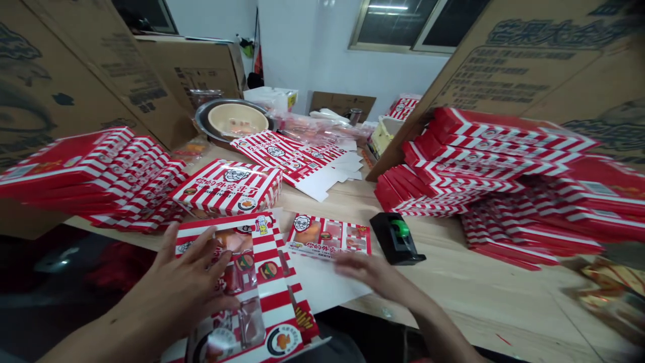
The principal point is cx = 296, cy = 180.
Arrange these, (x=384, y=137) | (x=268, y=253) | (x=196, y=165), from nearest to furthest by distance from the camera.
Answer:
(x=268, y=253), (x=384, y=137), (x=196, y=165)

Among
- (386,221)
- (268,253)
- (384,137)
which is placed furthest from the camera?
(384,137)

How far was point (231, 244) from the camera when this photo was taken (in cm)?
25.1

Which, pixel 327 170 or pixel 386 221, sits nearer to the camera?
pixel 386 221

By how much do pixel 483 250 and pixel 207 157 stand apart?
952 millimetres

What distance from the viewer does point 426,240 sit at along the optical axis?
0.451m

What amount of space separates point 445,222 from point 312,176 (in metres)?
0.461

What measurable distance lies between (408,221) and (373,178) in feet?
0.700

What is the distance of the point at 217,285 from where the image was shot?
20.2 centimetres

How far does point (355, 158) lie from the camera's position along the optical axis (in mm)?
721

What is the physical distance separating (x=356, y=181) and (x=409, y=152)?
23.6cm

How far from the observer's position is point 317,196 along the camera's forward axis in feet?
1.761

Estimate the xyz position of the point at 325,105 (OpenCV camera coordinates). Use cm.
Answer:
(34.6, -116.9, 186.3)

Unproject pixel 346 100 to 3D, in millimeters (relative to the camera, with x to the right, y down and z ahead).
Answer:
(552, -1142, 1720)

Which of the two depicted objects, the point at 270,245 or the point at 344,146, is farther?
the point at 344,146

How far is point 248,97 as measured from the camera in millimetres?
850

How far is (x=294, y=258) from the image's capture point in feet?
1.214

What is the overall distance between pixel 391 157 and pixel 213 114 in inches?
32.66

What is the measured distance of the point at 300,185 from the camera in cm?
55.3

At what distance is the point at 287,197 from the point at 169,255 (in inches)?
14.46

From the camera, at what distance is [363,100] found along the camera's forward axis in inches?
66.05

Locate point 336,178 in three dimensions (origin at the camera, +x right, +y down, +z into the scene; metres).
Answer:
(0.157, -0.010, 0.606)

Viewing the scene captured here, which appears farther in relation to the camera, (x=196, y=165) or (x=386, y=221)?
(x=196, y=165)
